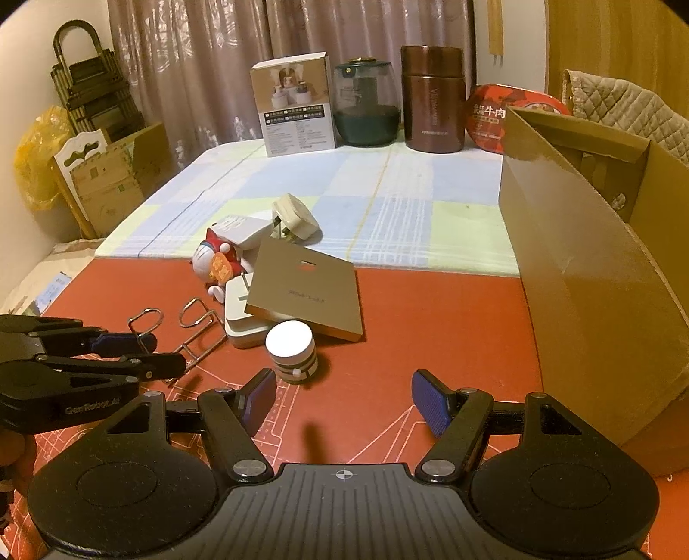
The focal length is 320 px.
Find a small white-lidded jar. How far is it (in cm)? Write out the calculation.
Location: (290, 345)
Edge pixels: (282, 322), (305, 379)
Apparent size = √((305 − 282)² + (379 − 322)²) = 61 px
Actual size ≈ 4.1 cm
Distance from the camera = focal length × actual size ÷ apparent size = 320 × 4.1 ÷ 61 = 21.5 cm
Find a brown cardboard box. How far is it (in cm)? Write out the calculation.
Location: (305, 284)
Edge pixels: (253, 274), (358, 301)
Apparent size = √((358 − 253)² + (301 − 274)²) = 108 px
Actual size ≈ 8.5 cm
Distance from the camera = focal length × actual size ÷ apparent size = 320 × 8.5 ÷ 108 = 25.2 cm
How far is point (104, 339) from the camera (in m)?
0.182
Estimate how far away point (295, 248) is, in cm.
27.5
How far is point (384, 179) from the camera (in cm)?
43.5
